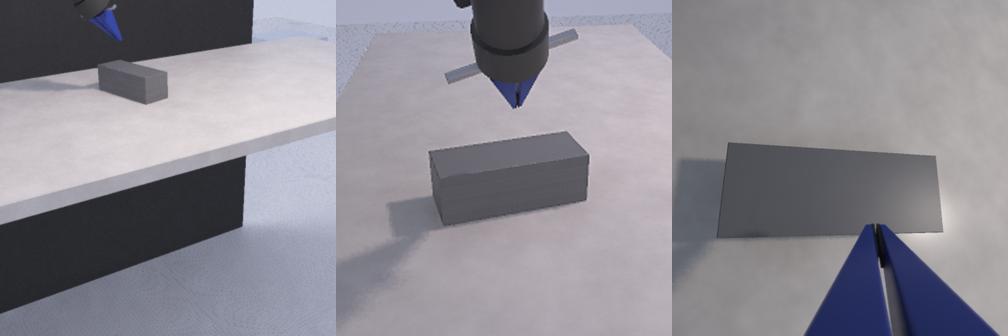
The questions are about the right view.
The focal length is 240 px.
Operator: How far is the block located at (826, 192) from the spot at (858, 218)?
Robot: 30 millimetres
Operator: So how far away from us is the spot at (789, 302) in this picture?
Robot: 197 millimetres
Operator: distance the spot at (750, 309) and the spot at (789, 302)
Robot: 30 millimetres
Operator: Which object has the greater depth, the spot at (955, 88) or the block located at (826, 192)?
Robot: the spot at (955, 88)
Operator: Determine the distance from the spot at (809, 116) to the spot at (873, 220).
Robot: 126 millimetres
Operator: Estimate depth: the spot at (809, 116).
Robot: 239 millimetres
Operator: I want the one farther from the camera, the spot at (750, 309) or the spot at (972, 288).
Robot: the spot at (972, 288)
